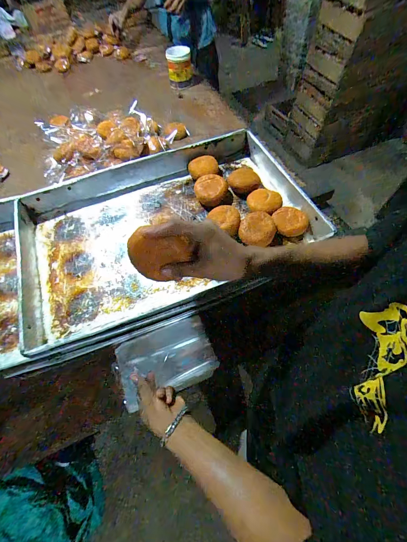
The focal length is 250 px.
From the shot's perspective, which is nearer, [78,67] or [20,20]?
[78,67]

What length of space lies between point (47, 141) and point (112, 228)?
0.59 m

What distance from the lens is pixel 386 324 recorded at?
21.5 centimetres

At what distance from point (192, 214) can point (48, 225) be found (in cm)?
36.2

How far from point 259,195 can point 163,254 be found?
37.5 centimetres

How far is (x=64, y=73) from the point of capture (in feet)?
4.68

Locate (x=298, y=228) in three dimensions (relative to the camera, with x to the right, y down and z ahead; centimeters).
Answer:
(21.3, -9.5, 56.6)

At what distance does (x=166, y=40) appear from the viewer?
1.47m

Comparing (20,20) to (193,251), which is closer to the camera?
(193,251)

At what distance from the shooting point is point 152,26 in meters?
1.57

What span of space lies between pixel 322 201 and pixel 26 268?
813mm

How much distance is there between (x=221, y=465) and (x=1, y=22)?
2398 mm

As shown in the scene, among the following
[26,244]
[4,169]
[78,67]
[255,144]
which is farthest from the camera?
[78,67]

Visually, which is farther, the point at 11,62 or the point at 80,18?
the point at 80,18

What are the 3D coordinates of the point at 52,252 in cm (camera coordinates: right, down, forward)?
(-35.5, -4.3, 59.5)

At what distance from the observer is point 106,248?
0.60 metres

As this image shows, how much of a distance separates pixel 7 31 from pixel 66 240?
5.977ft

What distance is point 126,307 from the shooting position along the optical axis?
0.52 metres

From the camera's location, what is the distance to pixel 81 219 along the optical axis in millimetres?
648

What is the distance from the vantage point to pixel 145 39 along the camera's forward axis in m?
1.67

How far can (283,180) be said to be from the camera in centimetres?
65.2

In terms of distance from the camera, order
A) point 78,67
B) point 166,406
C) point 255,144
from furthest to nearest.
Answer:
point 78,67 > point 255,144 > point 166,406

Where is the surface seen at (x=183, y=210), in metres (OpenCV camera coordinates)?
(-0.052, -0.157, 0.650)
